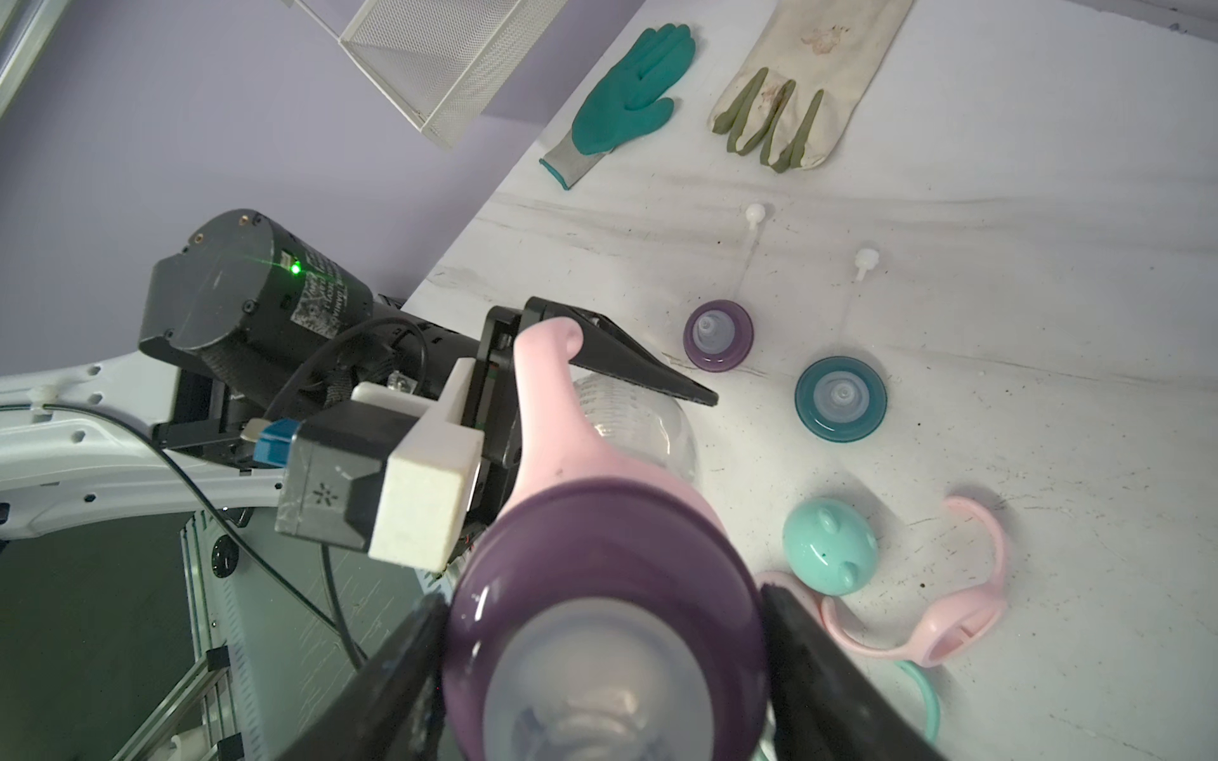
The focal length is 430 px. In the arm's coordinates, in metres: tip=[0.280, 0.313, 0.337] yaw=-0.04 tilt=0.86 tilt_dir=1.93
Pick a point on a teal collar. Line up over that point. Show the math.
Teal collar: pixel (839, 399)
Going straight down, the gripper lands at: (756, 546)
Error right in the picture ≈ 0.078 m
Error up in the picture ≈ 0.107 m
Picture right, in the arm's axes = (cos(yaw), sin(yaw)) = (cos(-0.04), sin(-0.04)) = (0.999, -0.040)
Picture up, in the arm's axes = (-sin(yaw), cos(yaw)) = (0.040, 0.999)
Move = error right × picture right + error up × picture up = 0.078 × (0.999, -0.040) + 0.107 × (0.040, 0.999) = (0.082, 0.104) m
Target = tip + move = (0.280, 0.313) + (0.082, 0.104) = (0.362, 0.417) m
Distance to move = √(0.082² + 0.104²) = 0.132 m
Lined up before moving (within 0.02 m)? 0.132 ≥ 0.02, so no
